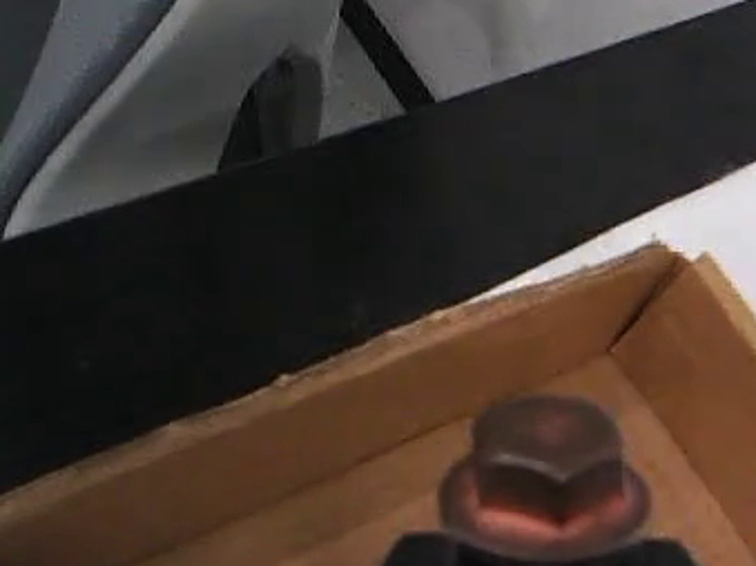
right or left: to end up in the horizontal centre of the frame, which way does the copper bolt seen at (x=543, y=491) move?
A) right B) left
Answer: B
Is the copper bolt wider than a width of 30 mm?
A) Yes B) No
Answer: B
